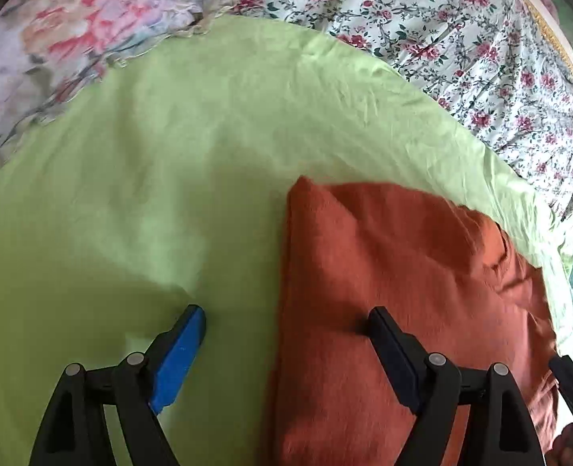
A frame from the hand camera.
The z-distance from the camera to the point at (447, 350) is 12.5 centimeters.
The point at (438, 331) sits 13.0 centimeters from the camera.
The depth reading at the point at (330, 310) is 11.5 centimeters.
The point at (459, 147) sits 31.7 centimeters from the camera.
